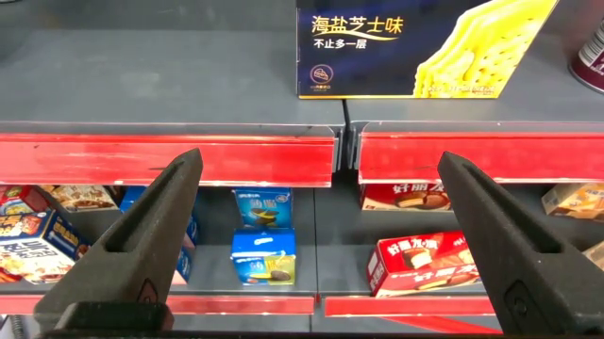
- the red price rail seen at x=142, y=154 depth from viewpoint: 23.2 cm
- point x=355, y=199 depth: 66.0 cm
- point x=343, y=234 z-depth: 61.4 cm
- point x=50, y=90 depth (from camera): 25.5 cm
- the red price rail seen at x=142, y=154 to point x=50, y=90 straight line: 10.7 cm
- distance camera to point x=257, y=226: 57.6 cm
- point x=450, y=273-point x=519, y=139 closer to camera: Point x=519, y=139
